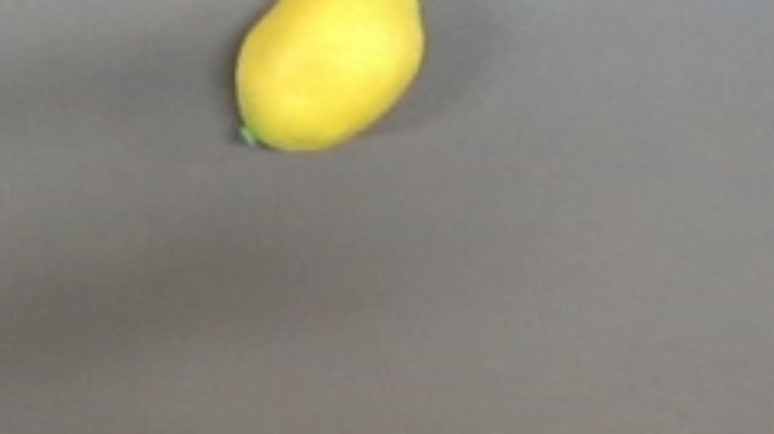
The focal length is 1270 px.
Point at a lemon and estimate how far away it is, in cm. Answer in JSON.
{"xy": [328, 63], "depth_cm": 50.0}
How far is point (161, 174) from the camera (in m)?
0.565
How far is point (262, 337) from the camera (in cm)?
57.7
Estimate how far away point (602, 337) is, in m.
0.575
